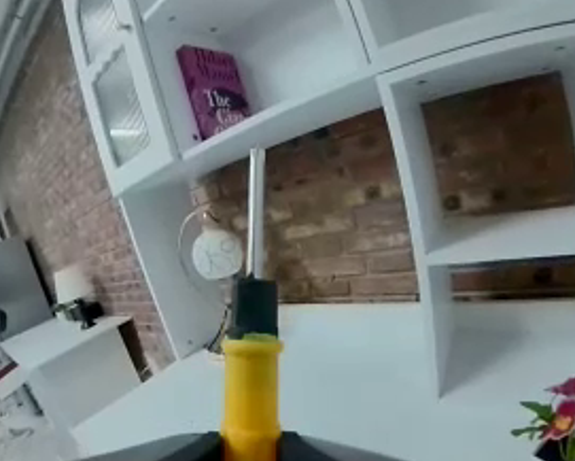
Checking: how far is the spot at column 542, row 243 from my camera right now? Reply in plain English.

In camera coordinates, the spot at column 542, row 243 has a depth of 14.2 in.

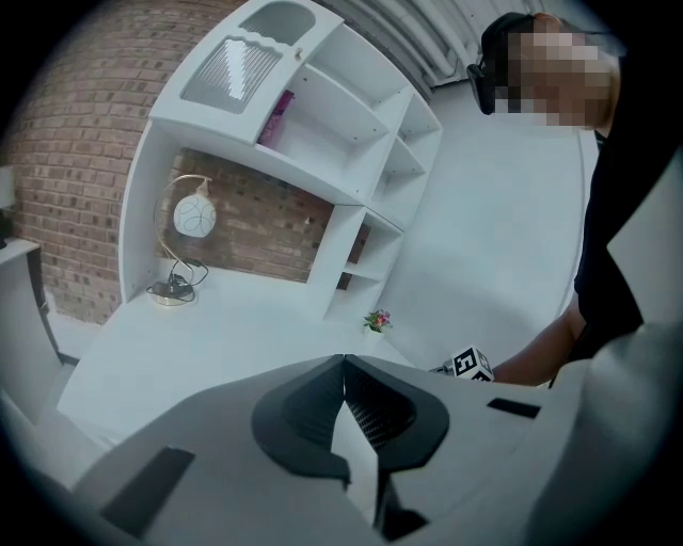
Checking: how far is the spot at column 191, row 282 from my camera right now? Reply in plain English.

In camera coordinates, the spot at column 191, row 282 has a depth of 19.7 in.

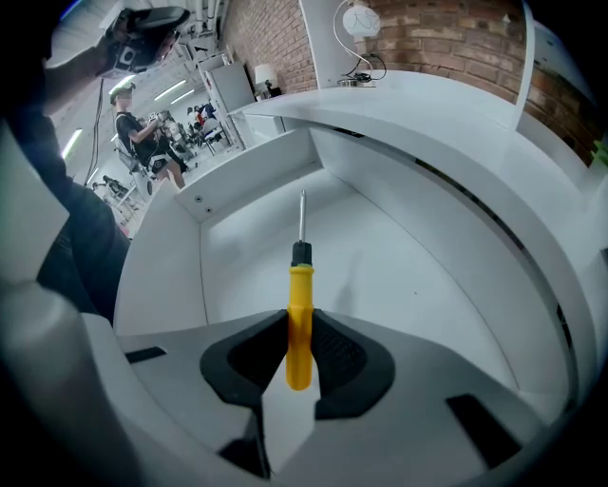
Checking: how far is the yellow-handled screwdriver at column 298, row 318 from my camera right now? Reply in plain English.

In camera coordinates, the yellow-handled screwdriver at column 298, row 318 has a depth of 4.0 in.

